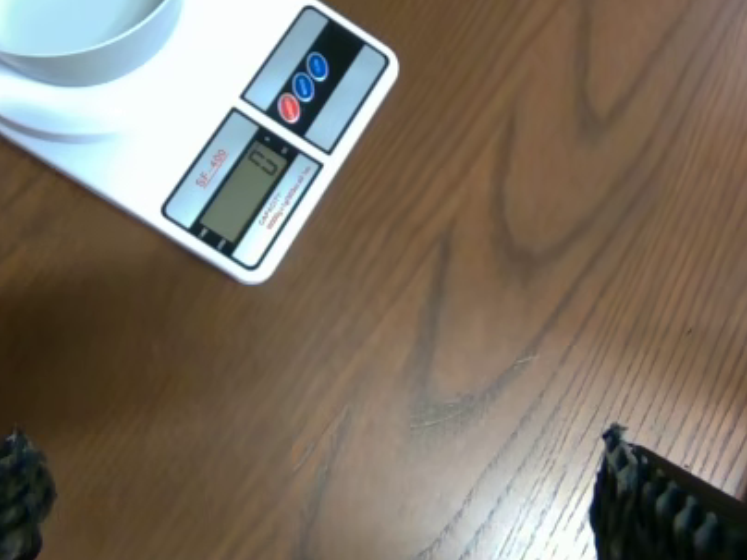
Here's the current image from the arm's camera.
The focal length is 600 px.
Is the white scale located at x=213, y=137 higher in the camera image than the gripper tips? yes
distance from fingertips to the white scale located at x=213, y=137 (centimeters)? 23.7 cm
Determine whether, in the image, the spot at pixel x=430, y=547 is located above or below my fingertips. below
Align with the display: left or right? left
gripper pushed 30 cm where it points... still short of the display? no
